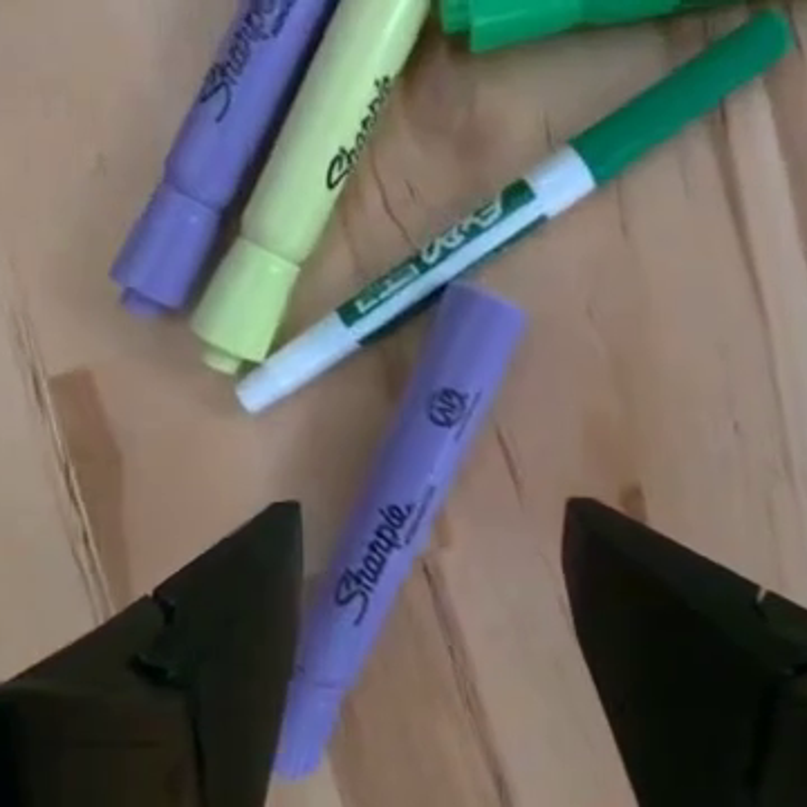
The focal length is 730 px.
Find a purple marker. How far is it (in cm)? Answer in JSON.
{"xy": [476, 335], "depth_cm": 15.3}
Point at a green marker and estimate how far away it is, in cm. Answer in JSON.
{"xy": [684, 97], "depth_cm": 14.7}
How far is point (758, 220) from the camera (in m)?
0.15
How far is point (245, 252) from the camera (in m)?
0.15
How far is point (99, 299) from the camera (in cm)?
17.9
